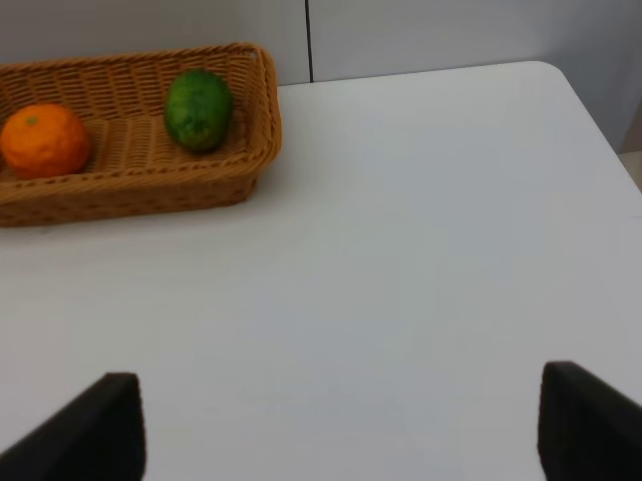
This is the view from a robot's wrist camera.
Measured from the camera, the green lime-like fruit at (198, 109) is 0.489 m away.
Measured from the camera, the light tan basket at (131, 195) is 0.473 m away.
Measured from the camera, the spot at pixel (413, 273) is 0.442 m away.
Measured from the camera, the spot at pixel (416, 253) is 0.455 m away.
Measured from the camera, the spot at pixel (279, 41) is 0.580 m away.
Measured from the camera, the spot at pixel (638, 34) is 0.610 m away.
